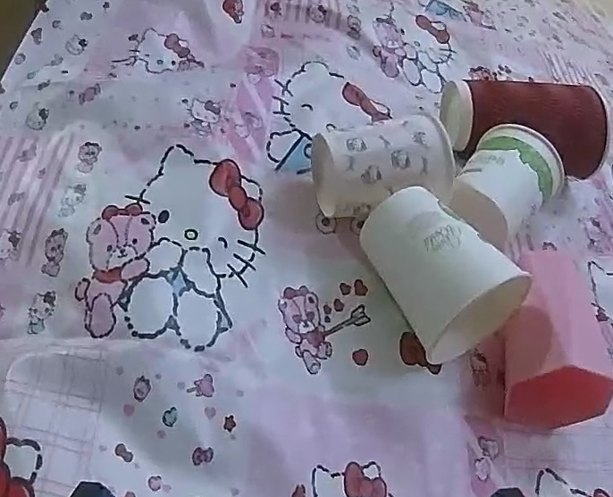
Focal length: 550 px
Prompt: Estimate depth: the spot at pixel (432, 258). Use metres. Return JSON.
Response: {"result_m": 0.274}

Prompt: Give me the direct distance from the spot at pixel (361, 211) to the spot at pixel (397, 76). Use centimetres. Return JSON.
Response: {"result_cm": 22.4}

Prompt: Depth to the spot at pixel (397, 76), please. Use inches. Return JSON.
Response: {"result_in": 19.5}

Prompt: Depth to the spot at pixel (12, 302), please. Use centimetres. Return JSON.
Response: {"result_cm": 26.3}

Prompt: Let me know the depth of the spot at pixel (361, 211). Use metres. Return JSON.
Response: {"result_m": 0.328}

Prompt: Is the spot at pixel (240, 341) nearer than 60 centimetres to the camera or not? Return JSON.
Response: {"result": true}

